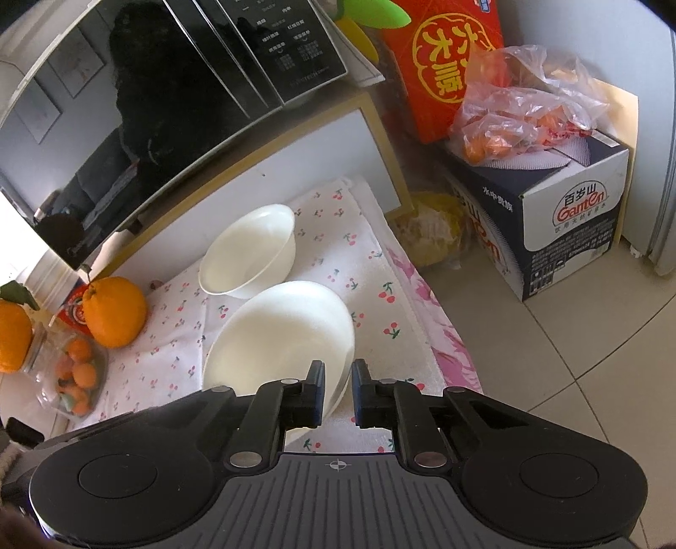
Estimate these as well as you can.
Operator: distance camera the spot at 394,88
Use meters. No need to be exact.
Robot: About 0.45 meters
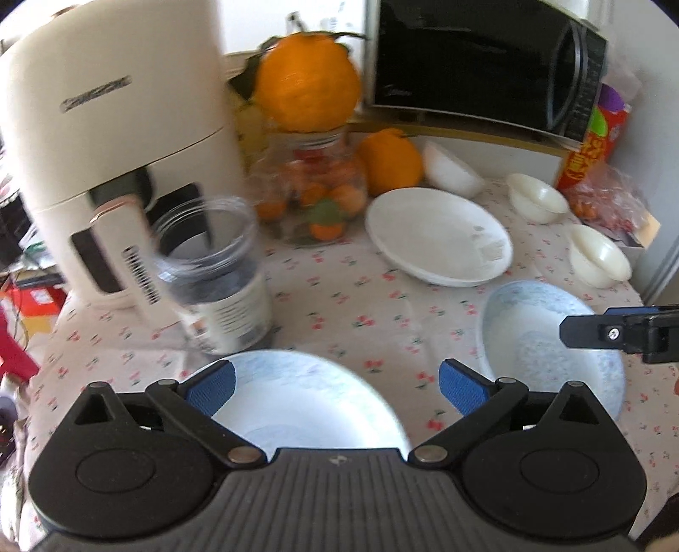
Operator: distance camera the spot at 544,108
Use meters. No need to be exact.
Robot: About 0.39 meters
